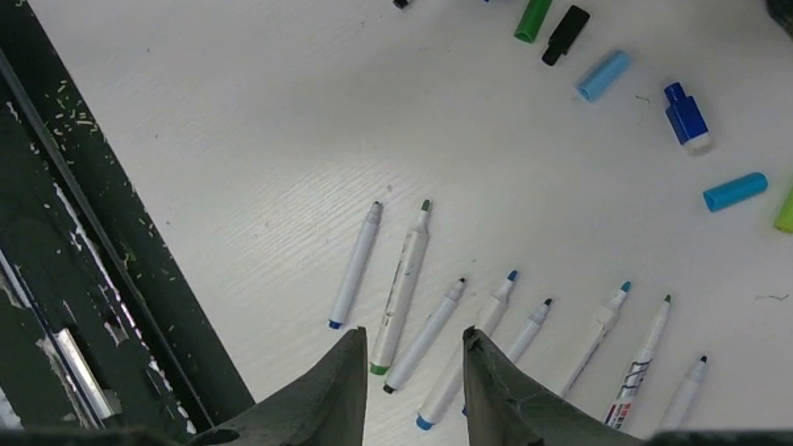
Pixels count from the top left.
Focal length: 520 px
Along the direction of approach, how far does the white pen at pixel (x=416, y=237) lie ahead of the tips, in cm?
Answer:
about 13.6 cm
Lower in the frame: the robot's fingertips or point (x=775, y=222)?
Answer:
the robot's fingertips
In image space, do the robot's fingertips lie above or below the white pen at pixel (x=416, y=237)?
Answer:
below
